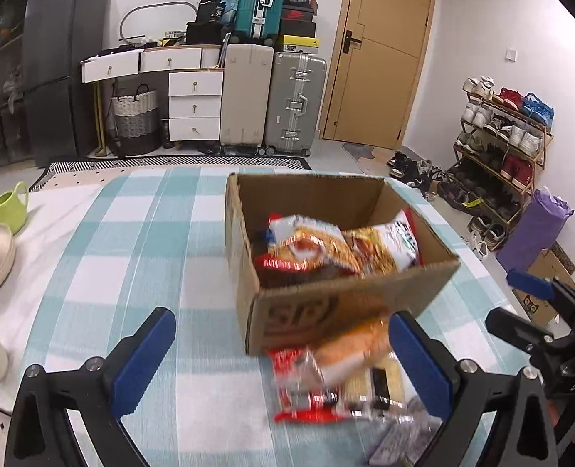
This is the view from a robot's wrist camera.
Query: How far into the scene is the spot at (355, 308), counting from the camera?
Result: About 0.222m.
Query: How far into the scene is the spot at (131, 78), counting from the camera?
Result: About 1.657m.
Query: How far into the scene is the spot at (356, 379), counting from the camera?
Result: About 0.207m.
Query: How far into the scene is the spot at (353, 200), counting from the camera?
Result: About 0.374m.
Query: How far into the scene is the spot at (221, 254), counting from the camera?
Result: About 0.371m.
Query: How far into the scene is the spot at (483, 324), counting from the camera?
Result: About 0.320m.
